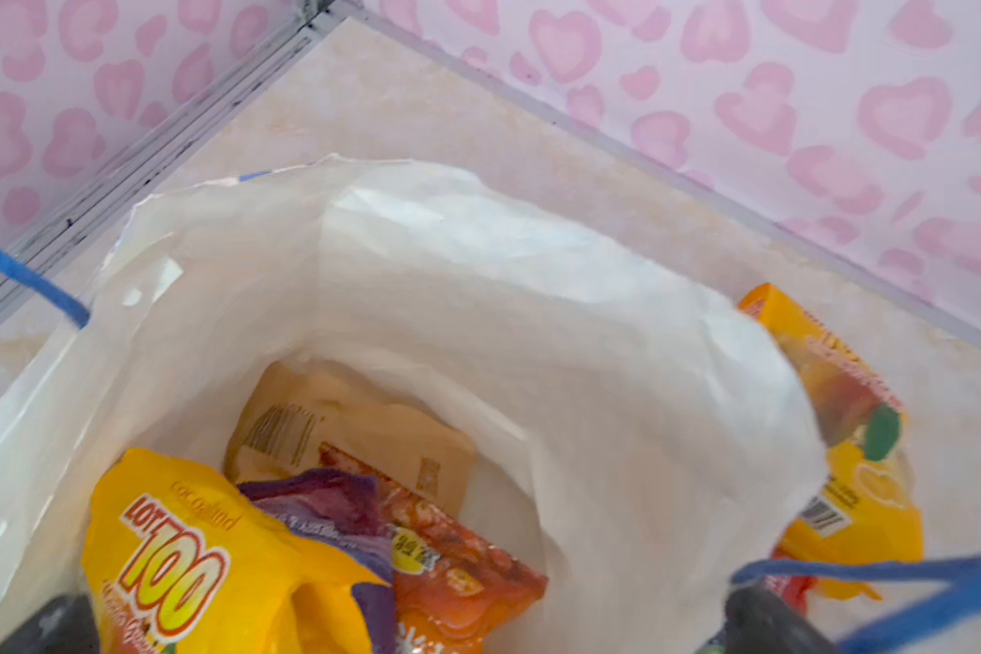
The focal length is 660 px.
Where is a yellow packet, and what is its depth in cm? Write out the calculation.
Position in the image: (858, 525)
Edges: (816, 319), (854, 563)
Apparent span = √((854 − 816)² + (563 − 319)²) = 247 px
Real span ≈ 14.8 cm
Depth = focal length × real span / apparent span = 660 × 14.8 / 247 = 39.5 cm
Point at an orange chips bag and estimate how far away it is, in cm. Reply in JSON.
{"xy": [467, 586], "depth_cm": 30.8}
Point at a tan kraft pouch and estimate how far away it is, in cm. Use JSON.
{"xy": [311, 407], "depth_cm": 40.9}
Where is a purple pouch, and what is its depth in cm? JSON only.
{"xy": [324, 504], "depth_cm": 31.2}
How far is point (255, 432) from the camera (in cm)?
40.8
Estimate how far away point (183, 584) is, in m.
0.23
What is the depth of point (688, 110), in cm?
58.2
